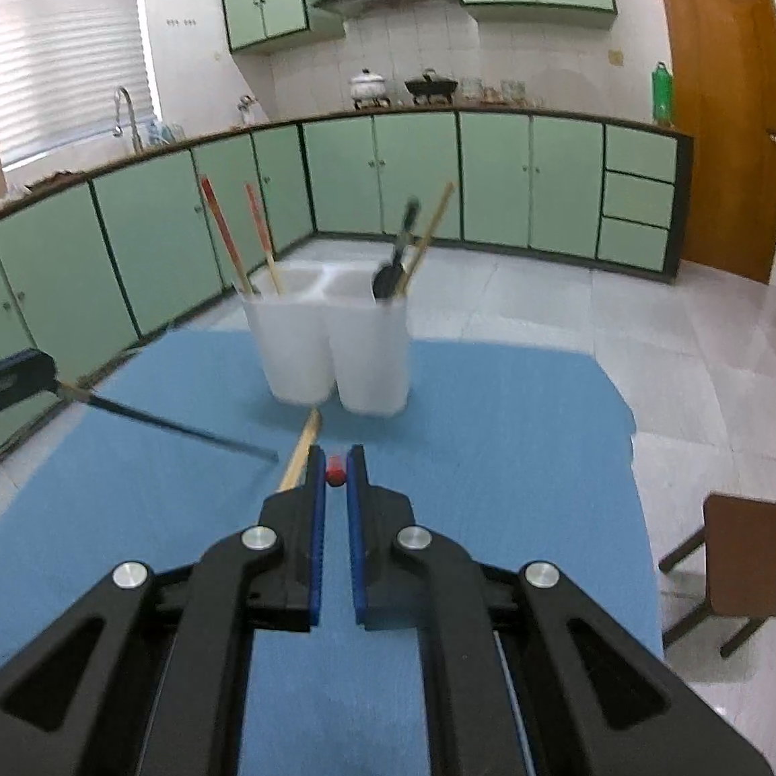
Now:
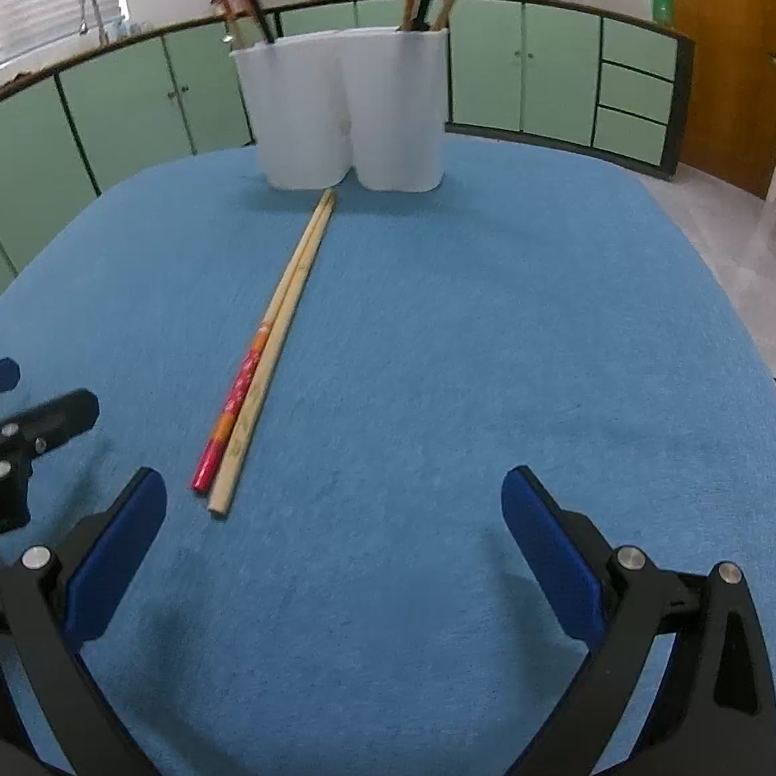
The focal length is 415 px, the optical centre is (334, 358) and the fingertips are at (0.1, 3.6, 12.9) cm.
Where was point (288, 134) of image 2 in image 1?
[285, 364]
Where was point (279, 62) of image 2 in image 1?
[278, 316]
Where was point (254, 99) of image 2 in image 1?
[254, 332]
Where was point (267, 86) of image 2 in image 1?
[269, 331]
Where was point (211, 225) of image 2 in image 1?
[222, 431]
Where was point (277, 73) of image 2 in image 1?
[276, 324]
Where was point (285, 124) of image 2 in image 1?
[283, 358]
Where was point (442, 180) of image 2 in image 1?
[407, 403]
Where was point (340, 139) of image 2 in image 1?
[326, 369]
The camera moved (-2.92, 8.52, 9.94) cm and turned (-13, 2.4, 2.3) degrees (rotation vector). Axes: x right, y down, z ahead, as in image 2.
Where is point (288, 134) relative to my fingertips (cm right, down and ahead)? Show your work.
Same point in image 1: (285, 364)
Lens distortion: too large to triangulate
Depth by eye ≈ 26.9 cm
Right of the camera ≈ -3.4 cm
Down from the camera ≈ -16.4 cm
Offset = (right, down, depth) - fingertips = (-3.4, -16.4, 26.9) - (0.1, 3.6, 12.9) = (-3.5, -20.0, 14.0) cm
Between the fingers? no
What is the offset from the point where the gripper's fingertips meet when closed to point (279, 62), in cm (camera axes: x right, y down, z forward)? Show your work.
Same point in image 1: (278, 316)
Lens distortion: too large to triangulate
Depth by eye ≈ 22.3 cm
Right of the camera ≈ -3.7 cm
Down from the camera ≈ -19.8 cm
Offset = (right, down, depth) - fingertips = (-3.7, -19.8, 22.3) - (0.1, 3.6, 12.9) = (-3.8, -23.4, 9.4) cm
Between the fingers? no
